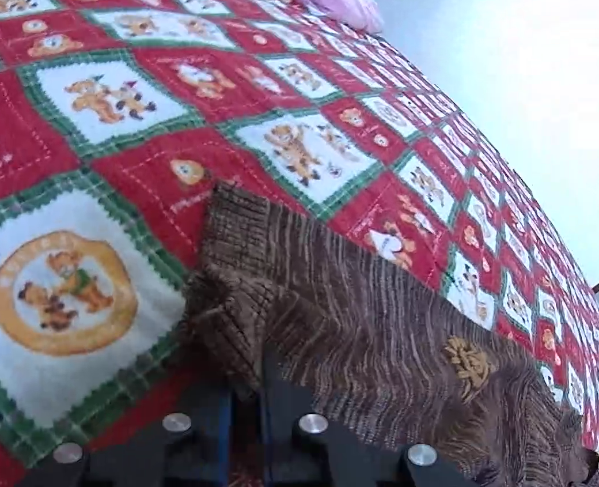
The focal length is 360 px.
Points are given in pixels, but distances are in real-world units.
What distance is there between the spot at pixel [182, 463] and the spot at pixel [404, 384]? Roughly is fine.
I'd say 13 cm.
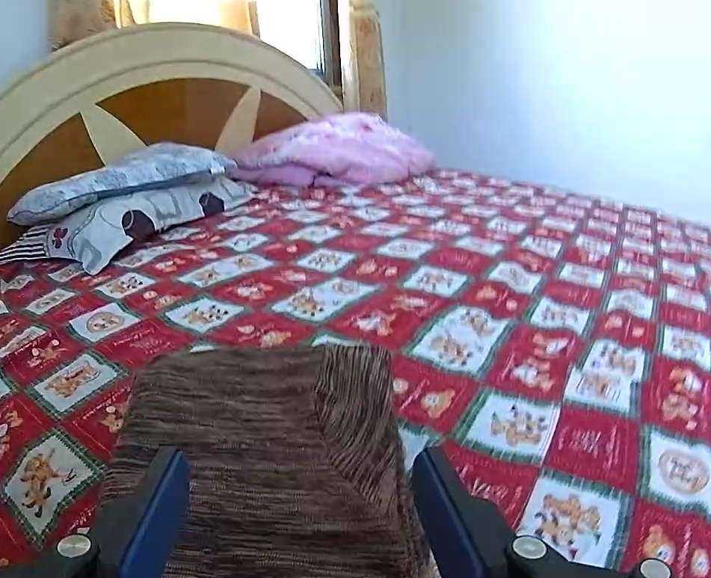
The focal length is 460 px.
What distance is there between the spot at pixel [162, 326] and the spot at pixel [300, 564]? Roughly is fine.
I'd say 37 cm.
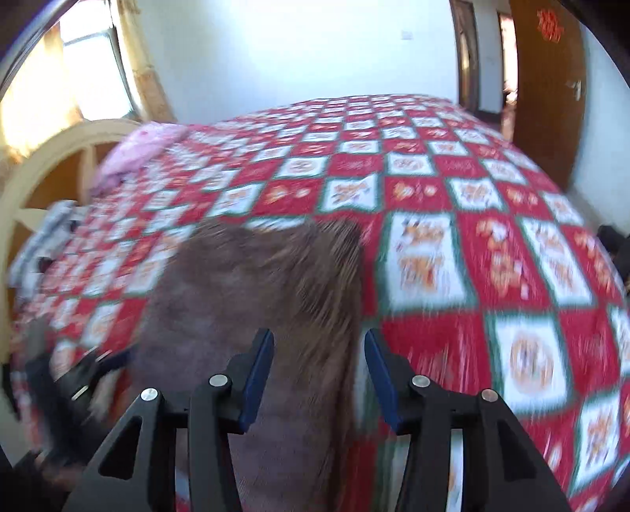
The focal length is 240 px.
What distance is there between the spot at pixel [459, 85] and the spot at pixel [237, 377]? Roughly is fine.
I'd say 249 cm.
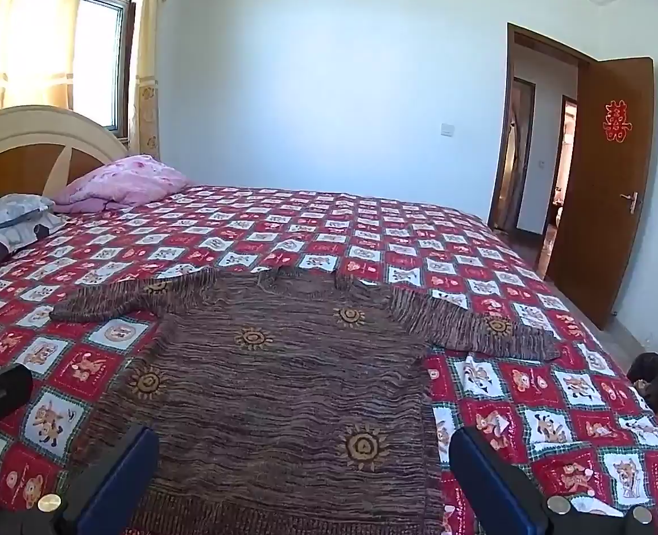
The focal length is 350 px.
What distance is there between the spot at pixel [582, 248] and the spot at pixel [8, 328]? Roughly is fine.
I'd say 321 cm.
